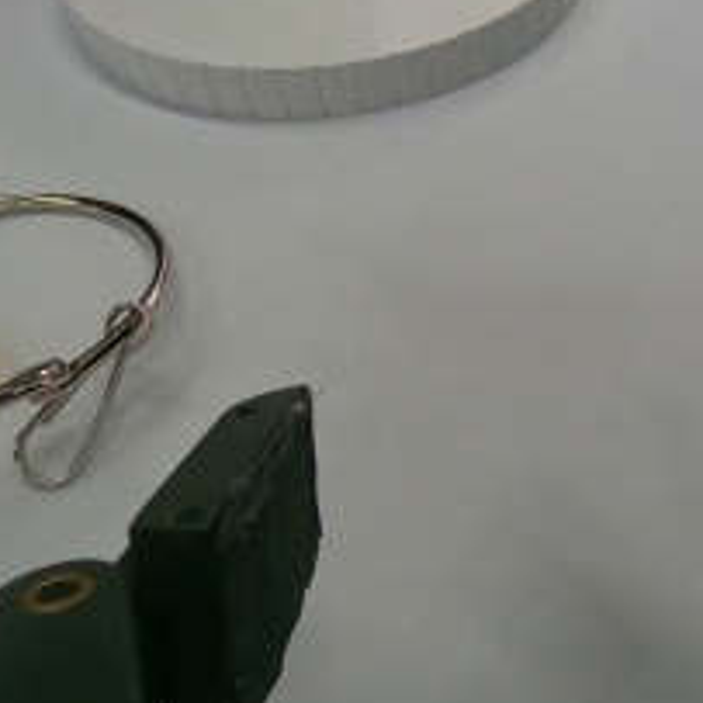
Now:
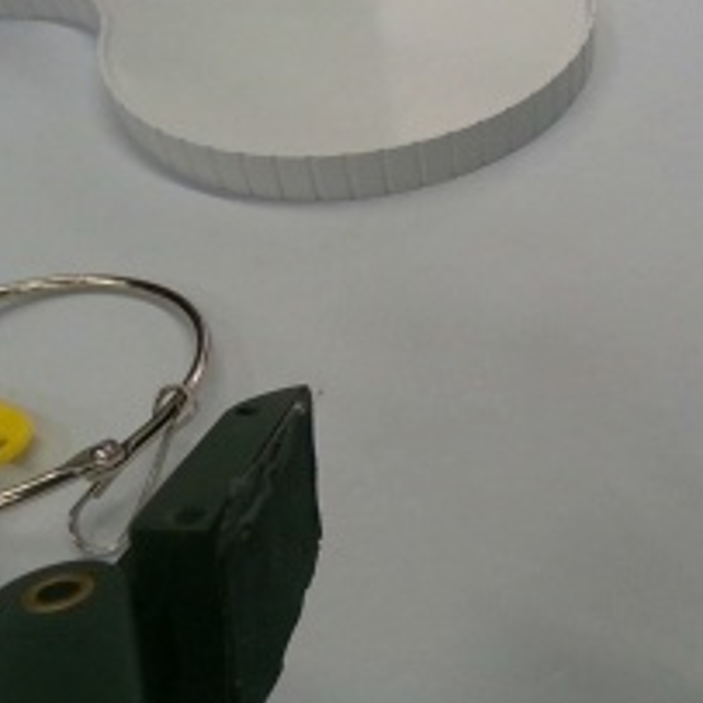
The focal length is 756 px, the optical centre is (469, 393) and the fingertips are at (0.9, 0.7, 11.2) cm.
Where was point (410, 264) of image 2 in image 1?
[387, 188]
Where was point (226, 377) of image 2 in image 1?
[188, 301]
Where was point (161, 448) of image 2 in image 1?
[114, 370]
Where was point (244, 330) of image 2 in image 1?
[207, 254]
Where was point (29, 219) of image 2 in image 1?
out of view
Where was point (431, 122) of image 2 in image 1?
[411, 34]
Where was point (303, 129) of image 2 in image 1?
[273, 40]
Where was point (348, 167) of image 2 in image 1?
[321, 82]
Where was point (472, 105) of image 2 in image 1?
[457, 15]
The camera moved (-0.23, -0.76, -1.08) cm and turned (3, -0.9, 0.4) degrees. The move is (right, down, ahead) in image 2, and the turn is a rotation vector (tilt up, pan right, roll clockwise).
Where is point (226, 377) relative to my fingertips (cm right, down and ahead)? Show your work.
Same point in image 1: (188, 301)
Lens distortion: small
Corrected for the turn = (188, 301) rotated by (-3, 0.9, -0.4) degrees = (202, 343)
Parallax in y = 343 - 377 = -34 px
Pixels from centre = 343 - 393 = -50 px
Depth = (focal length * move down - pixels from centre * move ahead) / parallax = (756 * (-0.76) - (-50) * (-1.08)) / (-34) = (-574.56 - 54) / (-34) = -628.56 / (-34) = 18.5 cm
Right of the camera = (x - centre x) * depth / focal length = (226 - 469) * 18.5 / 756 = -5.9 cm
Down from the camera = (y - centre y) * depth / focal length = (377 - 393) * 18.5 / 756 = -0.4 cm
From the fingertips = (right, down, depth) - fingertips = (-5.9, -0.4, 18.5) - (0.9, 0.7, 11.2) = (-6.8, -1.1, 7.3) cm
If I closed now, would that point be between the fingertips? no
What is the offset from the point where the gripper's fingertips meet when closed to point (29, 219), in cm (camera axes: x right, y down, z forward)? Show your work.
Same point in image 1: out of view, so can't triangulate
Depth ~ 22.2 cm
Right of the camera ~ -13.1 cm
Down from the camera ~ -5.2 cm
From the fingertips = (right, down, depth) - fingertips = (-13.1, -5.2, 22.2) - (0.9, 0.7, 11.2) = (-14.0, -5.9, 11.0) cm
If I closed now, would that point be between the fingertips? no
